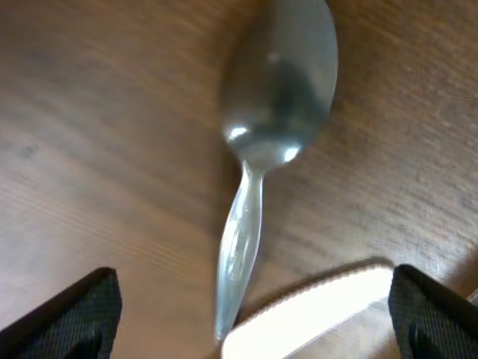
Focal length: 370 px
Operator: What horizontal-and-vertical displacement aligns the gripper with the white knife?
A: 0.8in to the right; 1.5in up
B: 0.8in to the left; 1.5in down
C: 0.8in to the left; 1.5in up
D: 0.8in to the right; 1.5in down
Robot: D
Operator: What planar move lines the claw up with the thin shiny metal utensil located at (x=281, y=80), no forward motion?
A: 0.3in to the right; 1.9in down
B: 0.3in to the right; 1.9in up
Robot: B
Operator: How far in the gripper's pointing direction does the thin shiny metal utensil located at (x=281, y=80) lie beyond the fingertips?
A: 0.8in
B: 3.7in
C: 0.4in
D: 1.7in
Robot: A
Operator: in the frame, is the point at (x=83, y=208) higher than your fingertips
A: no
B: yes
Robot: B
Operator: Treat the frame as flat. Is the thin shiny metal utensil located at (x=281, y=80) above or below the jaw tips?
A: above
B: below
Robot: A
